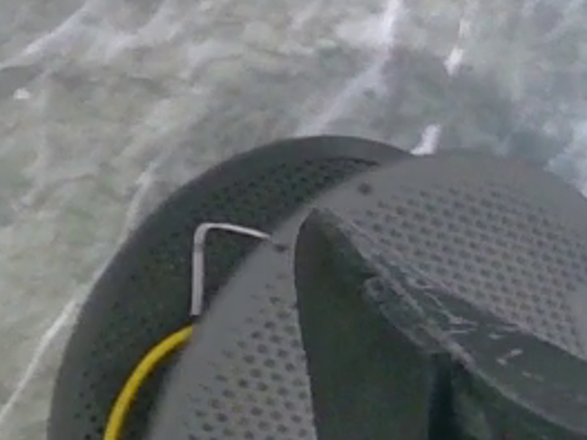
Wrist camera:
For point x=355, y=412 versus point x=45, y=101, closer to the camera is point x=355, y=412.
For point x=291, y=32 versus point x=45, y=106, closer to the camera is point x=45, y=106.
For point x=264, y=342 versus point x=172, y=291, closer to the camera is point x=264, y=342.
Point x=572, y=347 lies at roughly thirty-two centimetres from the camera.
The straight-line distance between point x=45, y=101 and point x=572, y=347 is eighteen centimetres.
